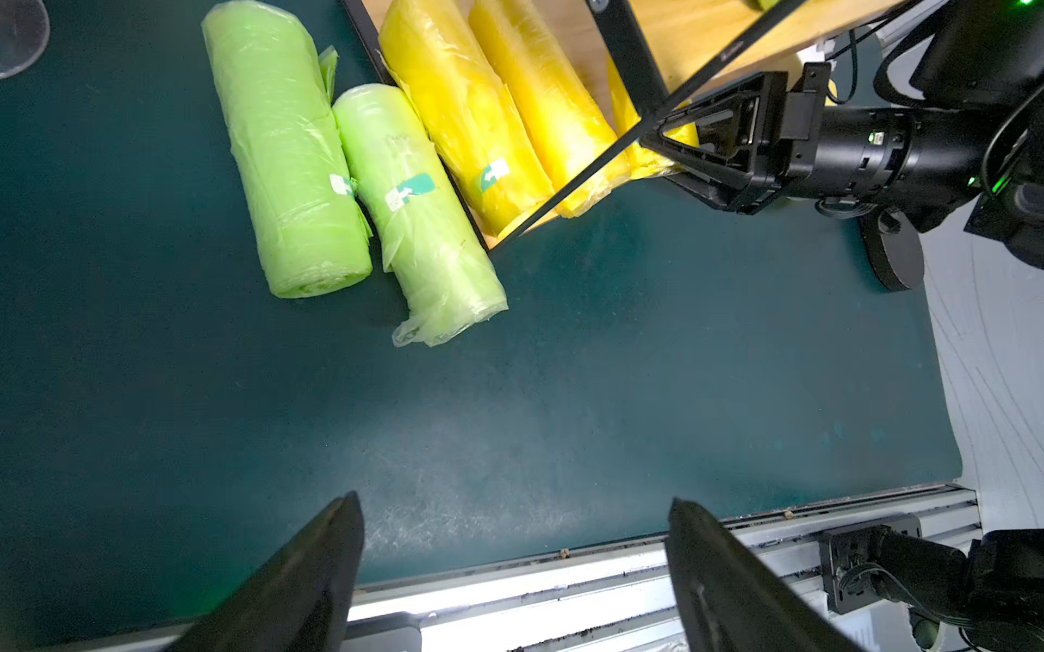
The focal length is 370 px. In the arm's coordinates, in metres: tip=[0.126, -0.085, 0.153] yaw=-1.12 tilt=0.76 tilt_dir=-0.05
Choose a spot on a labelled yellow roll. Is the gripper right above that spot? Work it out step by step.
Labelled yellow roll: pixel (647, 164)
Spot straight below the gripper: (417, 441)
Gap right in the picture ≈ 0.148 m
Gap up in the picture ≈ 0.181 m
Picture right, in the arm's axes = (cos(yaw), sin(yaw)) = (cos(-1.12), sin(-1.12)) = (0.436, -0.900)
Picture up, in the arm's axes = (-sin(yaw), cos(yaw)) = (0.900, 0.436)
Move = gap right * picture right + gap up * picture up = 0.148 * (0.436, -0.900) + 0.181 * (0.900, 0.436) = (0.227, -0.054) m
Goal = tip + move = (0.126, -0.085) + (0.227, -0.054) = (0.353, -0.139) m
Length of the move = sqrt(0.227^2 + (-0.054)^2) = 0.233 m
Lined up (within 0.02 m)? 0.233 >= 0.02, so no
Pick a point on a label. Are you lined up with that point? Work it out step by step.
Label: pixel (415, 186)
Spot straight below the gripper: (417, 441)
Gap right in the picture ≈ -0.015 m
Gap up in the picture ≈ 0.135 m
Picture right, in the arm's axes = (cos(yaw), sin(yaw)) = (cos(-1.12), sin(-1.12)) = (0.436, -0.900)
Picture up, in the arm's axes = (-sin(yaw), cos(yaw)) = (0.900, 0.436)
Move = gap right * picture right + gap up * picture up = -0.015 * (0.436, -0.900) + 0.135 * (0.900, 0.436) = (0.115, 0.072) m
Goal = tip + move = (0.126, -0.085) + (0.115, 0.072) = (0.241, -0.013) m
Length of the move = sqrt(0.115^2 + 0.072^2) = 0.136 m
Lined up (within 0.02 m)? 0.136 >= 0.02, so no
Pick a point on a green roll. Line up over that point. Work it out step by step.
Green roll: pixel (313, 234)
Spot straight below the gripper: (417, 441)
Gap right in the picture ≈ -0.061 m
Gap up in the picture ≈ 0.101 m
Picture right, in the arm's axes = (cos(yaw), sin(yaw)) = (cos(-1.12), sin(-1.12)) = (0.436, -0.900)
Picture up, in the arm's axes = (-sin(yaw), cos(yaw)) = (0.900, 0.436)
Move = gap right * picture right + gap up * picture up = -0.061 * (0.436, -0.900) + 0.101 * (0.900, 0.436) = (0.064, 0.099) m
Goal = tip + move = (0.126, -0.085) + (0.064, 0.099) = (0.190, 0.014) m
Length of the move = sqrt(0.064^2 + 0.099^2) = 0.118 m
Lined up already (within 0.02 m)? 0.118 >= 0.02, so no
